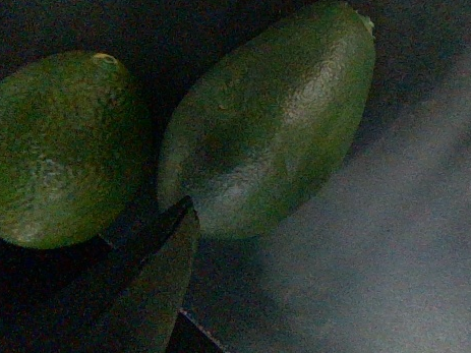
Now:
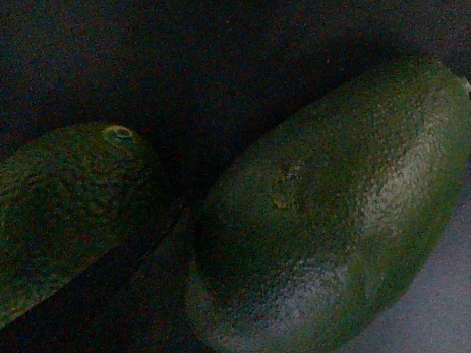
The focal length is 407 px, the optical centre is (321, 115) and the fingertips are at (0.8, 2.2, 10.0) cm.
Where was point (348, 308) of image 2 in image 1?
[274, 181]
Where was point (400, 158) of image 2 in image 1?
[309, 69]
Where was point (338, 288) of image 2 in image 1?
[264, 164]
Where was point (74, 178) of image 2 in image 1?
[67, 88]
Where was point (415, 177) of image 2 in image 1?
[320, 84]
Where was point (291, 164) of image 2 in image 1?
[232, 78]
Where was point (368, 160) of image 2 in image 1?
[287, 71]
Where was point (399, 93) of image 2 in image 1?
[311, 24]
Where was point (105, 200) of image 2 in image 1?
[94, 107]
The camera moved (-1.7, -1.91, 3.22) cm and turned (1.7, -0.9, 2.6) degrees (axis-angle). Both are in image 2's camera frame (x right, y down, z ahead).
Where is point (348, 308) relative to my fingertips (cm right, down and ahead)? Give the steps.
Same point in image 1: (274, 181)
Lens distortion: small
Corrected for the turn = (274, 181) rotated by (-1.7, 0.9, -2.6) degrees = (284, 195)
Disparity in y = 195 - 308 = -113 px
Pixels from centre = 195 - 115 = 80 px
Depth = (focal length * move down - pixels from centre * move ahead) / disparity = (407 * (-1.91) - 80 * 3.22) / (-113) = (-777.37 - 257.6) / (-113) = -1034.97 / (-113) = 9.2 cm
Right of the camera = (x - centre x) * depth / focal length = (348 - 321) * 9.2 / 407 = 0.6 cm
Down from the camera = (y - centre y) * depth / focal length = (308 - 115) * 9.2 / 407 = 4.4 cm
From the fingertips = (right, down, depth) - fingertips = (0.6, 4.4, 9.2) - (0.8, 2.2, 10.0) = (-0.2, 2.2, -0.8) cm
Is that point where the fingertips would close? maybe
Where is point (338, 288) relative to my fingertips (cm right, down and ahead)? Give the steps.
Same point in image 1: (264, 164)
Lens distortion: small
Corrected for the turn = (264, 164) rotated by (-1.7, 0.9, -2.6) degrees = (273, 179)
Disparity in y = 179 - 288 = -109 px
Pixels from centre = 179 - 115 = 64 px
Depth = (focal length * move down - pixels from centre * move ahead) / disparity = (407 * (-1.91) - 64 * 3.22) / (-109) = (-777.37 - 206.08) / (-109) = -983.45 / (-109) = 9.0 cm
Right of the camera = (x - centre x) * depth / focal length = (338 - 321) * 9.0 / 407 = 0.4 cm
Down from the camera = (y - centre y) * depth / focal length = (288 - 115) * 9.0 / 407 = 3.8 cm
From the fingertips = (right, down, depth) - fingertips = (0.4, 3.8, 9.0) - (0.8, 2.2, 10.0) = (-0.4, 1.6, -1.0) cm
Is that point where the fingertips would close? yes
